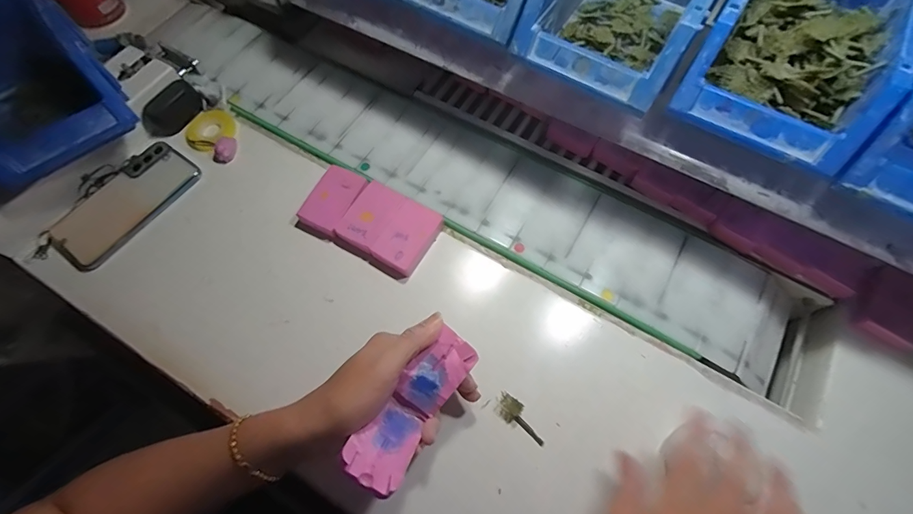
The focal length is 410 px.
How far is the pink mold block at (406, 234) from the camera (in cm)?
41.4
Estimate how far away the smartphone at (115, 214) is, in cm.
43.9
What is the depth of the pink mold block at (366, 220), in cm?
42.3
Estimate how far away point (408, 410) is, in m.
0.288
